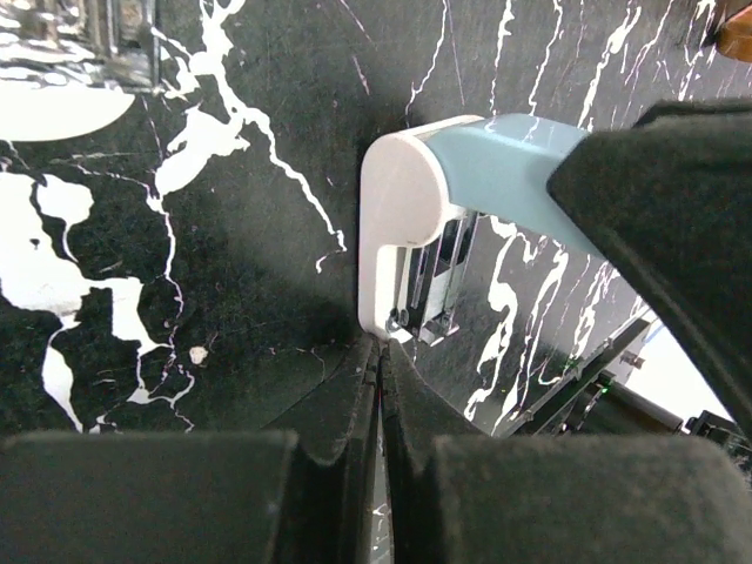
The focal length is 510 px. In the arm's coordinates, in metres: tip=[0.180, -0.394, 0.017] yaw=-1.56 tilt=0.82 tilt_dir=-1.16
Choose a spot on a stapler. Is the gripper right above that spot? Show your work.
Stapler: pixel (462, 167)
Spot straight below the gripper: (365, 339)
Error right in the picture ≈ 0.002 m
Error up in the picture ≈ 0.061 m
Picture right, in the arm's axes = (cos(yaw), sin(yaw)) = (cos(-1.56), sin(-1.56)) = (0.011, -1.000)
Picture up, in the arm's axes = (-sin(yaw), cos(yaw)) = (1.000, 0.011)
Move = error right · picture right + error up · picture up = 0.002 · (0.011, -1.000) + 0.061 · (1.000, 0.011) = (0.061, -0.001) m
Target = tip + move = (0.180, -0.394) + (0.061, -0.001) = (0.241, -0.395) m
Distance to move = √(0.061² + (-0.001)²) = 0.061 m
Lined up (within 0.02 m)? 0.061 ≥ 0.02, so no
